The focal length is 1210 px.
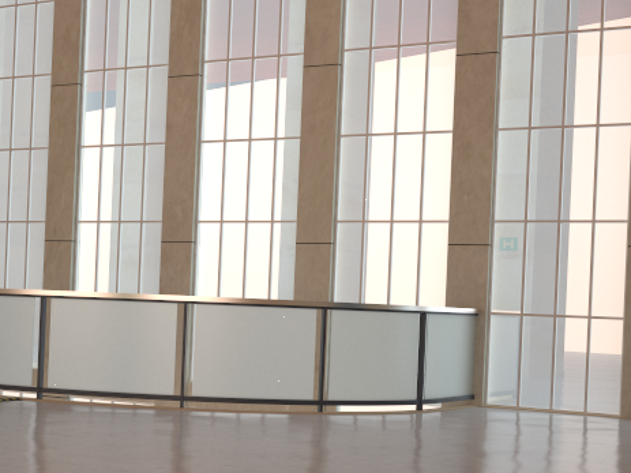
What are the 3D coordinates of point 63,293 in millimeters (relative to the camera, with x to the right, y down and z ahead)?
(-3995, 909, 19017)

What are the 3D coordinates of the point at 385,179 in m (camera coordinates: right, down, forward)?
(1.33, -1.09, 23.30)

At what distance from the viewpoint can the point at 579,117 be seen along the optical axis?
21514 millimetres

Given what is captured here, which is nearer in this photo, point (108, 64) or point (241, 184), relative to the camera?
point (241, 184)

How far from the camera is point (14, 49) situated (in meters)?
28.2

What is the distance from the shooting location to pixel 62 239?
26970 mm

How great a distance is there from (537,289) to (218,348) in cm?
628

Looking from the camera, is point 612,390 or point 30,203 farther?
point 30,203

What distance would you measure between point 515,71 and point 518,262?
11.4 ft

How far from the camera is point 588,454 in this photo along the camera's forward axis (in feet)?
48.2

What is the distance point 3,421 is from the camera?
51.1ft

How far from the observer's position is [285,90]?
2454 centimetres

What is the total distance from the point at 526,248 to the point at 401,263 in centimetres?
249

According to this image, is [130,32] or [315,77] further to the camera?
[130,32]

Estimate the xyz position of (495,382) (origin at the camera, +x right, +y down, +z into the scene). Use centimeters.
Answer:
(327, 266, 2189)

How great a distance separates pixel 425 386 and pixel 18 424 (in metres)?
7.47

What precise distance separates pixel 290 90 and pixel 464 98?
3826mm

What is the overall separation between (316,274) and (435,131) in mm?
3612

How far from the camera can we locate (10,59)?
28299mm

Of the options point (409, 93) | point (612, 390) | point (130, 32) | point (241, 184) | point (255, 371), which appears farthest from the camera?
point (130, 32)

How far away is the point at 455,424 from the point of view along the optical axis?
709 inches

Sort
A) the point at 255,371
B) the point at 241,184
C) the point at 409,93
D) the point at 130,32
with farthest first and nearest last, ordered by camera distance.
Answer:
the point at 130,32
the point at 241,184
the point at 409,93
the point at 255,371

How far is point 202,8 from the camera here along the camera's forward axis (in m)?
25.5
